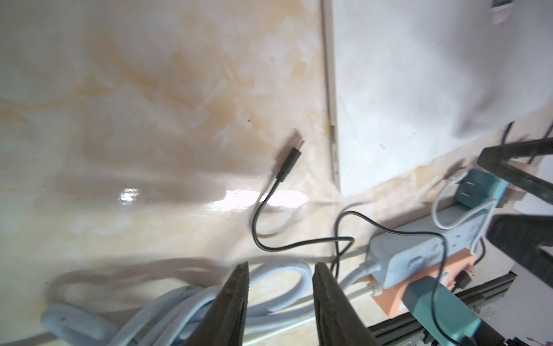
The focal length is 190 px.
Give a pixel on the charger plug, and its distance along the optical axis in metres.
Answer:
(291, 159), 0.126 metres

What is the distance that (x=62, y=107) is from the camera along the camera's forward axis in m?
0.081

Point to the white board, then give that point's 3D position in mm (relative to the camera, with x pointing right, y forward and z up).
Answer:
[419,90], at (102, 138, 52)

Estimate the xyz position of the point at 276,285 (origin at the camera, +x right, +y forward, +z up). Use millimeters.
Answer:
(-1, 168, -96)

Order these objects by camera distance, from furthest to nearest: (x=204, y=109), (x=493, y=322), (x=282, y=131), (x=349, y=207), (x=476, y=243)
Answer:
(x=493, y=322) → (x=476, y=243) → (x=349, y=207) → (x=282, y=131) → (x=204, y=109)

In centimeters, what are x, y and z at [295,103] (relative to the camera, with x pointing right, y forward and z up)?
(1.1, 11.9, 3.7)

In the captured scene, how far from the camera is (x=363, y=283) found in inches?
8.58

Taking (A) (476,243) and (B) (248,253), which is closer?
(B) (248,253)

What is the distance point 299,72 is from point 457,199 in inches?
10.72

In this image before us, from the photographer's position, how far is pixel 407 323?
0.323 meters

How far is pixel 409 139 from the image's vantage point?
0.151m

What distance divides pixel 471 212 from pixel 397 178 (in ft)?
0.357

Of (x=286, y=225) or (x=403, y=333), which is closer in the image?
(x=286, y=225)

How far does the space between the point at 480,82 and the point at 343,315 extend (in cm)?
21.1

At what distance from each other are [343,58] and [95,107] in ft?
0.409

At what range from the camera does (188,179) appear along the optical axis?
0.363 feet

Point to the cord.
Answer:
(298, 245)

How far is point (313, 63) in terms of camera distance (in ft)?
0.377

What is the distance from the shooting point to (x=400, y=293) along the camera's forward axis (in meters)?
0.202

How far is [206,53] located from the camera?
0.094 meters
